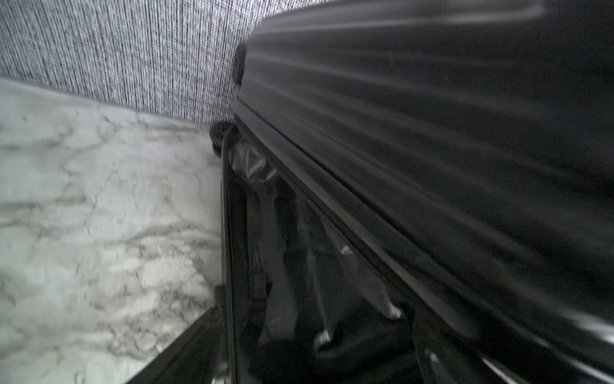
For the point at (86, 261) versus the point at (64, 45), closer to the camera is the point at (86, 261).
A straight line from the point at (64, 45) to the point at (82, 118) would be 87 millimeters long.
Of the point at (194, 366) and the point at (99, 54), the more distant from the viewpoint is the point at (99, 54).
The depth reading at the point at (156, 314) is 252 millimeters.
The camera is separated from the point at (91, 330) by 224 millimeters.
